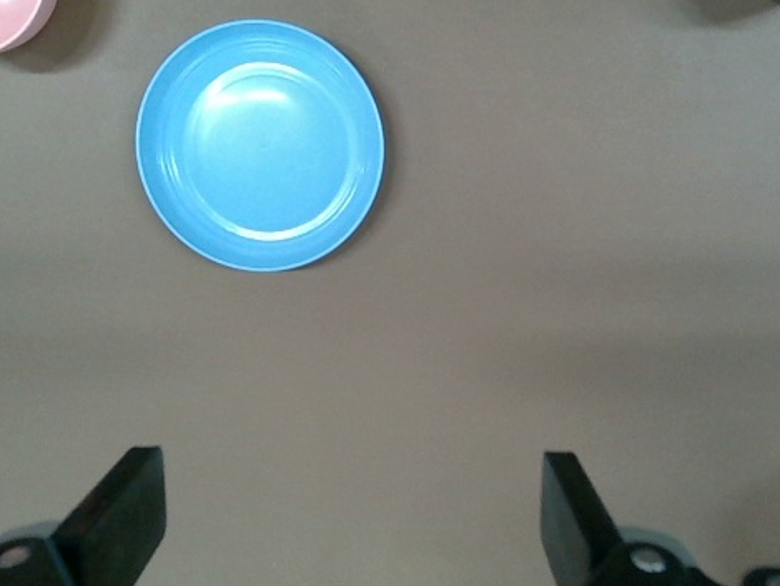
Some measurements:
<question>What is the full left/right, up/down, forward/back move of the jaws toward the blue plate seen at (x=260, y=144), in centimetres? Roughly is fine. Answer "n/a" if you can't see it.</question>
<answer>That's 10 cm to the left, 9 cm up and 38 cm forward.</answer>
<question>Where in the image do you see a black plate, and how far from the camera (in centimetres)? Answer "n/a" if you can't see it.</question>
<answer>n/a</answer>
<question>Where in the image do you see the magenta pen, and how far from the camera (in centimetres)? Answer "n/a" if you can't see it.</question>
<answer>n/a</answer>
